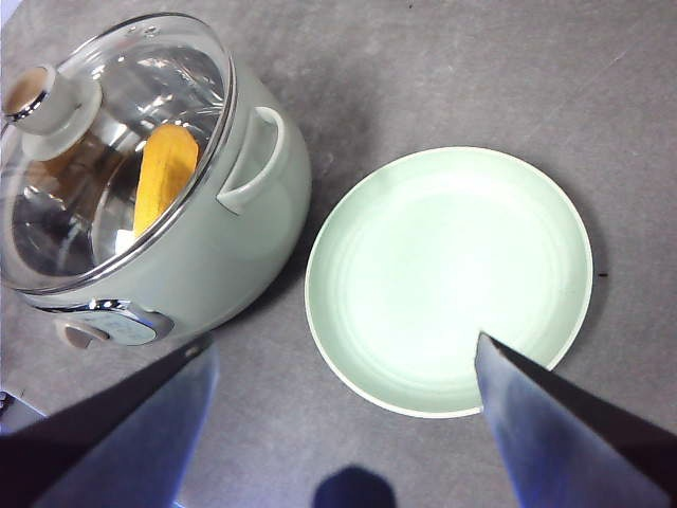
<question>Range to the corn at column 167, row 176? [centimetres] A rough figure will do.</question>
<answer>39 centimetres.</answer>
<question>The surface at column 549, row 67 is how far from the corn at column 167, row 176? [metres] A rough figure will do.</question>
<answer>0.33 metres.</answer>
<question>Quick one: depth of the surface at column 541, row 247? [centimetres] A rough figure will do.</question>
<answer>33 centimetres.</answer>
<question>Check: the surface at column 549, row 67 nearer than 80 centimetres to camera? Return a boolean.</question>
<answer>True</answer>
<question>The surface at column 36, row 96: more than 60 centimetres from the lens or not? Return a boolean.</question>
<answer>False</answer>
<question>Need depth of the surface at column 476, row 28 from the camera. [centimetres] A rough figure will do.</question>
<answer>45 centimetres.</answer>
